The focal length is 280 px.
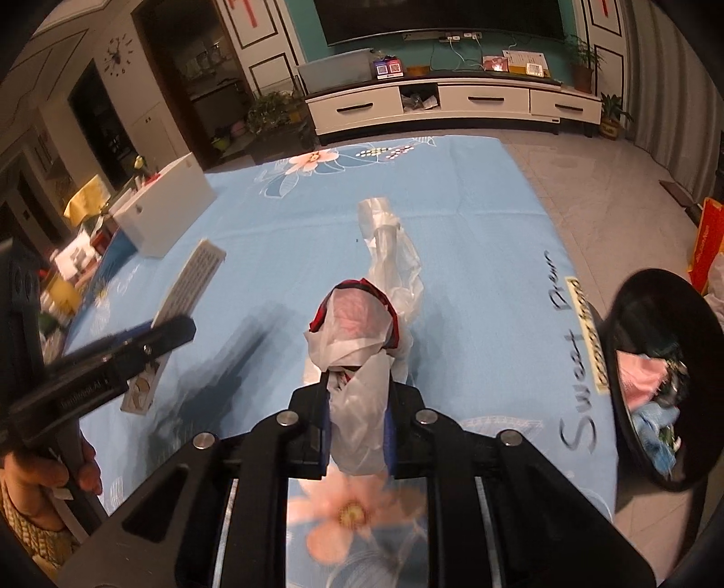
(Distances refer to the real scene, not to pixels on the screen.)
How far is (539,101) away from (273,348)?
1.99 meters

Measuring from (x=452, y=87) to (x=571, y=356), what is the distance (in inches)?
69.01

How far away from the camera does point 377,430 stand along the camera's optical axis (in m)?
0.10

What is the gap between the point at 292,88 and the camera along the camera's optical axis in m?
1.63

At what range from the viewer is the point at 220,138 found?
2.58 metres

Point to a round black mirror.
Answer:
(651, 380)

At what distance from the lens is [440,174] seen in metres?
0.35

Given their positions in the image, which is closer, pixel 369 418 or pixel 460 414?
pixel 369 418

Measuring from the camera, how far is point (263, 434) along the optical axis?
0.07 meters

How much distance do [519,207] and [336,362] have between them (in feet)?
0.93

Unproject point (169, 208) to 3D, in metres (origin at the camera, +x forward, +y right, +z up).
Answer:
(0.406, -0.345, 0.156)

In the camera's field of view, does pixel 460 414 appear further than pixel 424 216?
No

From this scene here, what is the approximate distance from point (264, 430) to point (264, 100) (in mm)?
2178

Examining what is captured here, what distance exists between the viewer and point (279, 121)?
1.68 m

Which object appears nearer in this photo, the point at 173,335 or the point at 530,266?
the point at 173,335

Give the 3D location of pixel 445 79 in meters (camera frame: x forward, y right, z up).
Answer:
(1.241, 0.519, 1.288)

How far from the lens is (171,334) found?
0.14 metres

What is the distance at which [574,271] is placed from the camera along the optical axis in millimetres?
204
